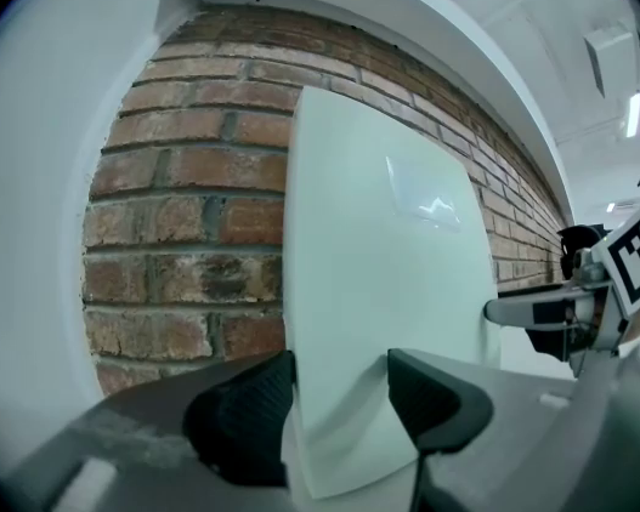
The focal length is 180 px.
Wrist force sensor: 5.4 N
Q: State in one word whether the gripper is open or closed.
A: Open
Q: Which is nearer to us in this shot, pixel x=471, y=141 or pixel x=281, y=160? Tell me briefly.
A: Pixel x=281, y=160 is closest.
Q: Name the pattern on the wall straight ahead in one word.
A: Brick
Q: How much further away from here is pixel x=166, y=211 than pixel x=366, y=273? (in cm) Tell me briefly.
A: Pixel x=166, y=211 is 5.4 centimetres farther back.
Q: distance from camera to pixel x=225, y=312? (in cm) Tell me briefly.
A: That's 16.5 centimetres.
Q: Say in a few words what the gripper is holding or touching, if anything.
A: A pale, flat panel
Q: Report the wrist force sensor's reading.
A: The wrist force sensor reads 5.4 N.
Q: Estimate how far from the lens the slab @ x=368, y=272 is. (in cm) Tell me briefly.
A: That's 10.1 centimetres.
